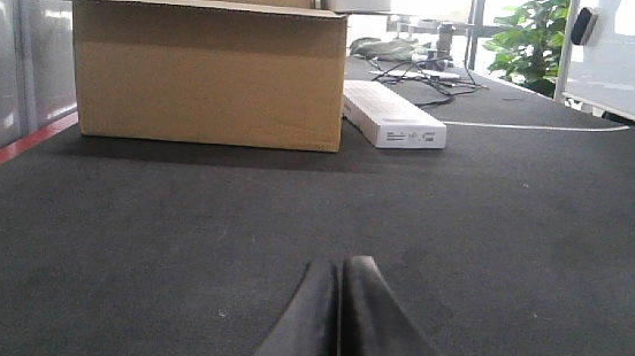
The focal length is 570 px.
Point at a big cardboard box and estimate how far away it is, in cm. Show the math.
Pixel: (185, 70)
Endpoints: (75, 62), (342, 80)
Size in the image = sqrt((342 - 75)^2 + (80 - 62)^2) = 268 px
Actual size: about 43.9 cm
Depth = focal length * actual size / size in the image = 570 * 43.9 / 268 = 93.4 cm
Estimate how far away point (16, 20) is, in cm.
99.6
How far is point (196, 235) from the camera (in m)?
0.627
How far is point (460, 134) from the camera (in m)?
1.225
